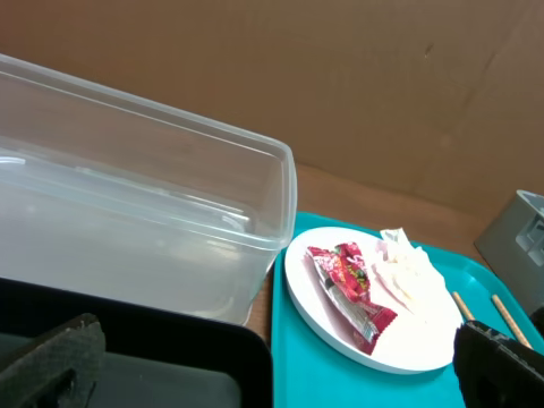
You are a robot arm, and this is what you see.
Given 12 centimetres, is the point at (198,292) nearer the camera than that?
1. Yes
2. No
2
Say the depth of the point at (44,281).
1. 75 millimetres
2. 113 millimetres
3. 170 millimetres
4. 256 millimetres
4
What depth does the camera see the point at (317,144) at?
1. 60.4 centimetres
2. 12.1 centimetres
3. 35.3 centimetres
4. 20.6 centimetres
1
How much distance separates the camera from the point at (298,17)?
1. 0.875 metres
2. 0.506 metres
2
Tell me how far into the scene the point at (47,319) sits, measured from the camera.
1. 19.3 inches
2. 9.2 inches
2
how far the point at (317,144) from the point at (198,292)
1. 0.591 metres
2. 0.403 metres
2
